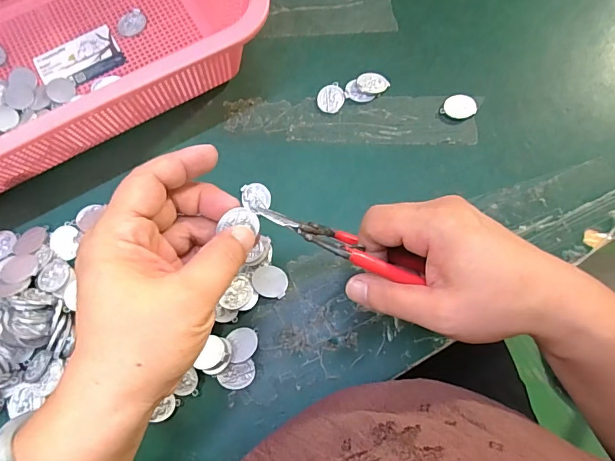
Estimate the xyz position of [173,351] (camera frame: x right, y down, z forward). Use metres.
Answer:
(-0.058, 0.052, 0.184)

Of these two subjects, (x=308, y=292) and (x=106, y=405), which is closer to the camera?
(x=106, y=405)

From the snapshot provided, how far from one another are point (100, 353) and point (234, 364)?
0.121m

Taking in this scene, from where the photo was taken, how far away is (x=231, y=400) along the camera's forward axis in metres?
0.284

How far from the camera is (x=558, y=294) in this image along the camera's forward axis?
209mm

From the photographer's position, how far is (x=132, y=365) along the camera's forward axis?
0.589 ft

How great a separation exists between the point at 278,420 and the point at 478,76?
30.5 centimetres

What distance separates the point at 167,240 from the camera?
229 mm

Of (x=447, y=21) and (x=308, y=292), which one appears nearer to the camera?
(x=308, y=292)

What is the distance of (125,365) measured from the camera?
7.05 inches

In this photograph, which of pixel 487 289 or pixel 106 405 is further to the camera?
pixel 487 289

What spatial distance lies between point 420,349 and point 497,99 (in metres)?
0.208

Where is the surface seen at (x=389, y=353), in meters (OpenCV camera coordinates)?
(0.056, 0.084, 0.292)

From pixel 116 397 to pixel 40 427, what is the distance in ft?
0.120

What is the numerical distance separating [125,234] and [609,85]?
0.376 meters

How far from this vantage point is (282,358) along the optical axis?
0.956 feet

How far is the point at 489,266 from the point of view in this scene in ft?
0.687

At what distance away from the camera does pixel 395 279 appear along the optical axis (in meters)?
0.228

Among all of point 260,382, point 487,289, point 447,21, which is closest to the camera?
point 487,289

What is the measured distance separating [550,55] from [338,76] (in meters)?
0.177

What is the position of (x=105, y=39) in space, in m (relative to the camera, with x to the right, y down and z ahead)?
(-0.173, -0.163, 0.368)

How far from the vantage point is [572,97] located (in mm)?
344

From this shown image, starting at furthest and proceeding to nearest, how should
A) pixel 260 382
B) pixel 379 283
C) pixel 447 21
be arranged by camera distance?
pixel 447 21 > pixel 260 382 > pixel 379 283
